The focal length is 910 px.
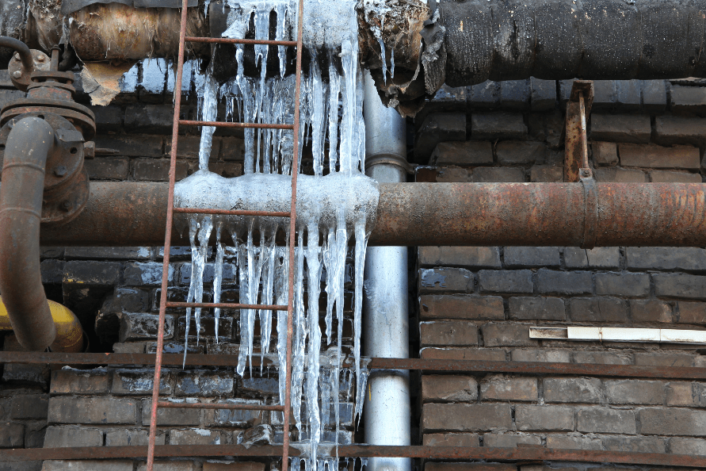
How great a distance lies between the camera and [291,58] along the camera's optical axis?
343 cm

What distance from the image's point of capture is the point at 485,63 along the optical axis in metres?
3.39

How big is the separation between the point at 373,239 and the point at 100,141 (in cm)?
154

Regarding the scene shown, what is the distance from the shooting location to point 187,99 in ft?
13.1

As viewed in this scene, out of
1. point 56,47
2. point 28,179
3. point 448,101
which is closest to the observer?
point 28,179

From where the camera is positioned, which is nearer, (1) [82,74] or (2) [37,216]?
(2) [37,216]

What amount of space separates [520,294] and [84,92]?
2009 millimetres

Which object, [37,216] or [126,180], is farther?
[126,180]

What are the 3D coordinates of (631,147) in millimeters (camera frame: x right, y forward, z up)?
(1244, 4014, 395)

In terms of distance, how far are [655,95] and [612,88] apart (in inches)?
7.7

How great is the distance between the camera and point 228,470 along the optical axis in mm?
3573

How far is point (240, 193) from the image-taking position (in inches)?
124

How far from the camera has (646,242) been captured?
3295mm

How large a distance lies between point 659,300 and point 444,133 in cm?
116

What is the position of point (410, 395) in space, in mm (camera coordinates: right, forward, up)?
(262, 4121, -721)

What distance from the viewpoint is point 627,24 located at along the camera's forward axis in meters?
3.41

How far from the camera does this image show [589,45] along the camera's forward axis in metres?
3.41

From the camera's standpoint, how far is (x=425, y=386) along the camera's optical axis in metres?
3.67

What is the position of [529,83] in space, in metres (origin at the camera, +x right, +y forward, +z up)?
(0.78, 3.96, 0.67)

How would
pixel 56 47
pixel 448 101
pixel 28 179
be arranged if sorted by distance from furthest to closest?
pixel 448 101 > pixel 56 47 > pixel 28 179

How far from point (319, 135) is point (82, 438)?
4.98ft

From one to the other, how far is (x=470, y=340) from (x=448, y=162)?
81cm
